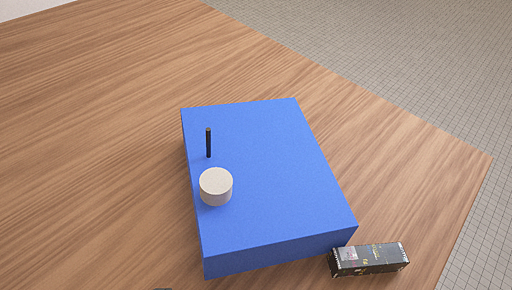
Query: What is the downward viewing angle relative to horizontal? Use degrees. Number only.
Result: 48
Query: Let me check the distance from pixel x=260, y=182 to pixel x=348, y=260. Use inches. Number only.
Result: 4.9
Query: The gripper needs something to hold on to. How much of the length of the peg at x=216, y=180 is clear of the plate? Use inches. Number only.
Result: 0.9
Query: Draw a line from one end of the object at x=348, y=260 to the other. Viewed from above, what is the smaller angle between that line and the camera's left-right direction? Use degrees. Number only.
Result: 7
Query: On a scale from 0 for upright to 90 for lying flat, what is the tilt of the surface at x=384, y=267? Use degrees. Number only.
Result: 1
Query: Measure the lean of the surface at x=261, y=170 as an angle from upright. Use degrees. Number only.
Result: 90
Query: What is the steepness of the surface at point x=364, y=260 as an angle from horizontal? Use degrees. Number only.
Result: 0
